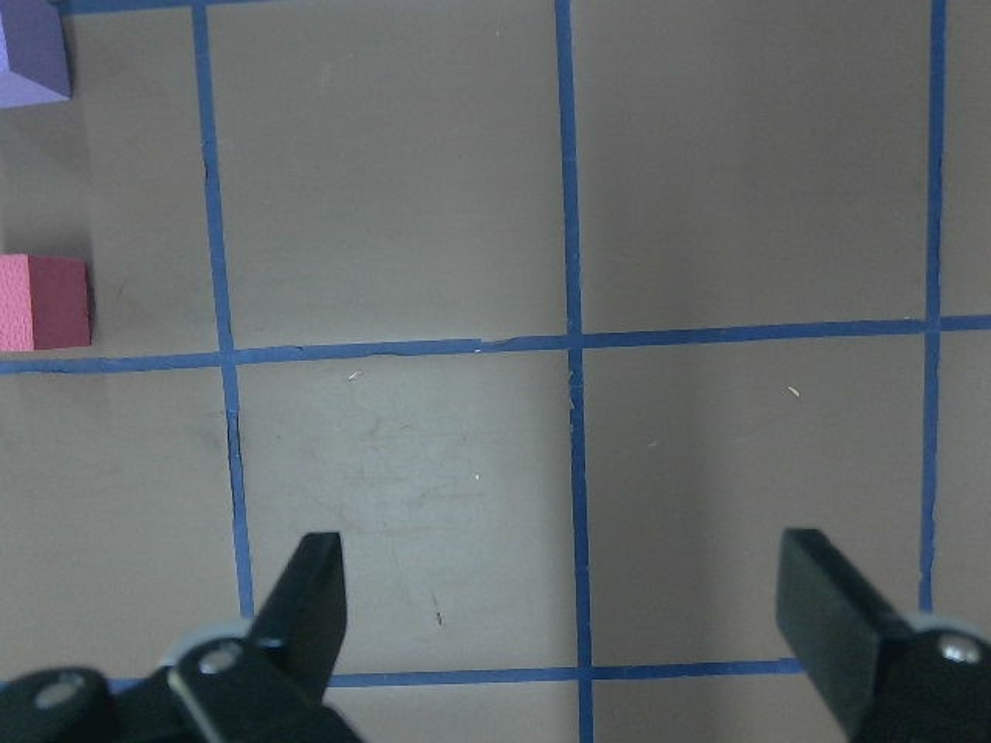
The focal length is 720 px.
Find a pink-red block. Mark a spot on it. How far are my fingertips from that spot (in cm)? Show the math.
Where the fingertips would meet: at (560, 544), depth ≈ 15.9 cm
Pink-red block: at (44, 304), depth ≈ 45.7 cm
Forward = object depth − fingertip depth = 45.7 − 15.9 = 29.8 cm
Right of the fingertips ≈ -30.6 cm
Down from the fingertips ≈ -8.0 cm
Distance = √(forward² + right² + down²) = √(29.8² + (-30.6)² + (-8.0)²) = 43.5 cm
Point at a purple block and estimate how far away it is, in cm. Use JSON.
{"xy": [31, 54], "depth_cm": 44.9}
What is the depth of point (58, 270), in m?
0.472
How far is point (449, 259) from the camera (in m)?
0.492
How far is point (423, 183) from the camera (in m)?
0.486
